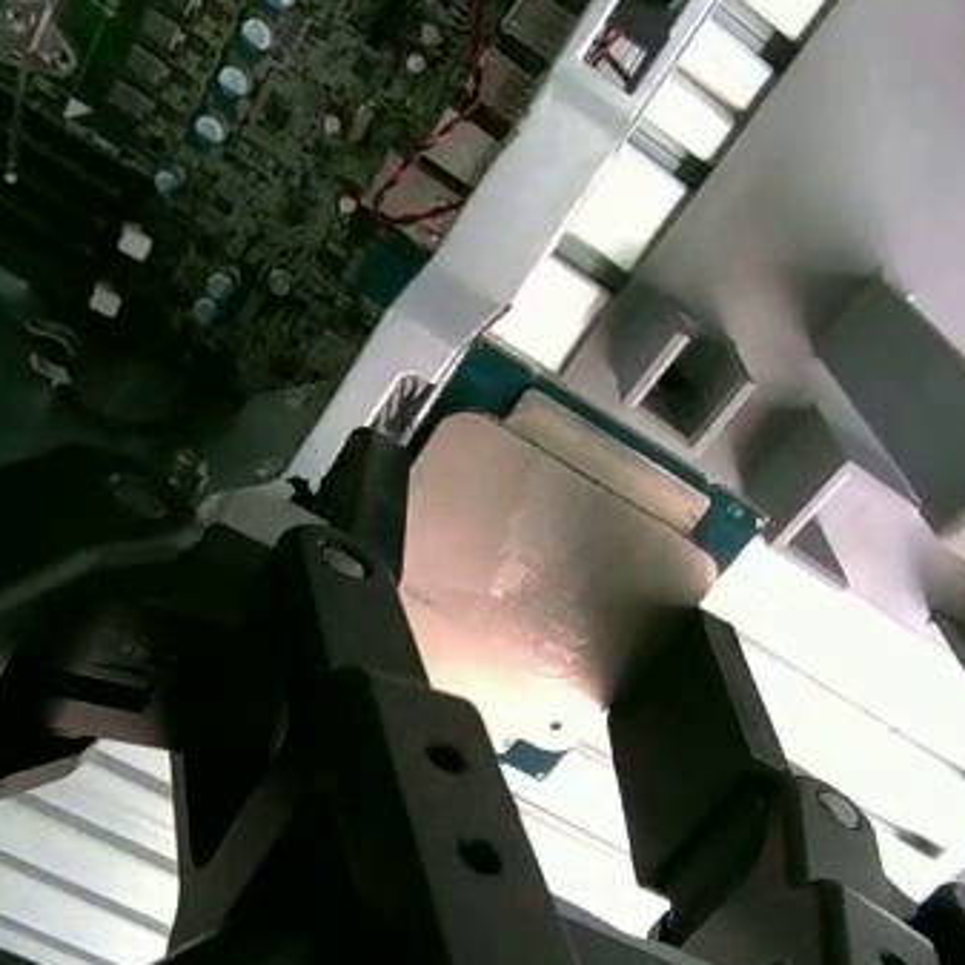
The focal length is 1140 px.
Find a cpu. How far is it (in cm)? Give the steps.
Position in the image: (548, 562)
Endpoints: (413, 467), (641, 646)
Apparent size = √((641 − 413)² + (646 − 467)²) = 290 px
Actual size ≈ 3.9 cm
Depth = focal length × actual size ÷ apparent size = 1140 × 3.9 ÷ 290 = 15.3 cm
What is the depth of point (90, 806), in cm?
49.8
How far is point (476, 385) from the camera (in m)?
0.135
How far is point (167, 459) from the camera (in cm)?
31.8
